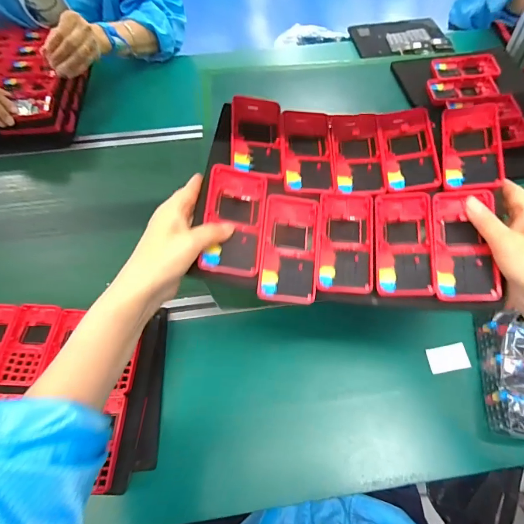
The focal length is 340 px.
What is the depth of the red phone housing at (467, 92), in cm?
63.6
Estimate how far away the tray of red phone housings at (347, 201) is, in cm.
39.6
